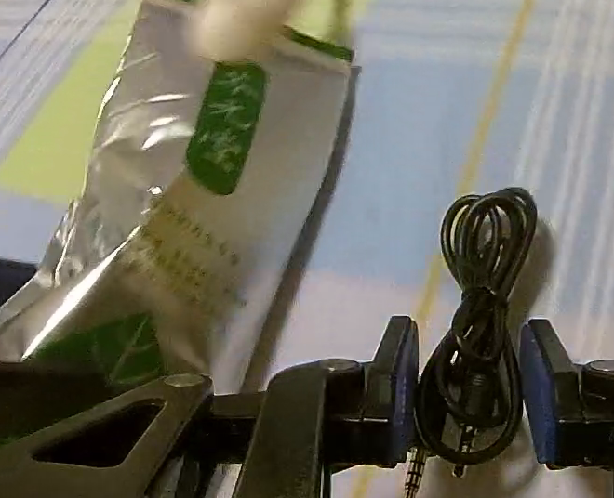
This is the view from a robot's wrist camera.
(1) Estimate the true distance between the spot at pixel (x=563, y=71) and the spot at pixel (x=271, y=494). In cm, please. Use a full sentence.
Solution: Taking depth into account, the spot at pixel (x=563, y=71) and the spot at pixel (x=271, y=494) are 20.5 cm apart.
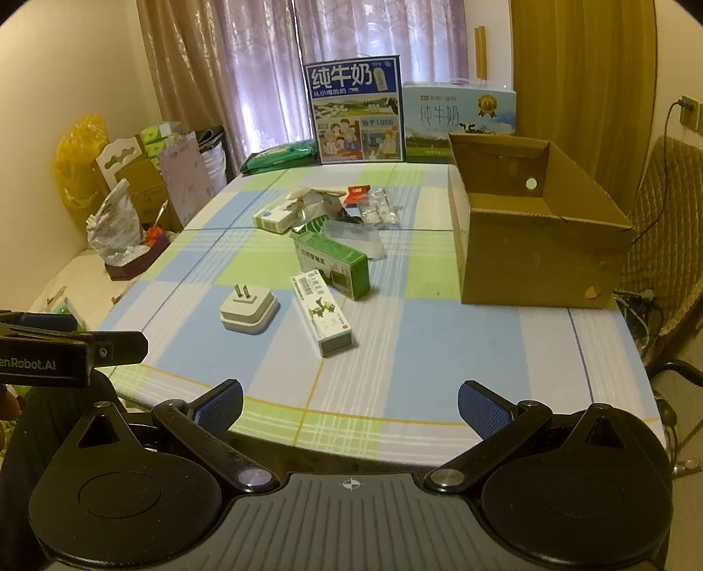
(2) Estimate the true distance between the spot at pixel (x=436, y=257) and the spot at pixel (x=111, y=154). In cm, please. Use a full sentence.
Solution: Taking depth into account, the spot at pixel (x=436, y=257) and the spot at pixel (x=111, y=154) are 162.9 cm apart.
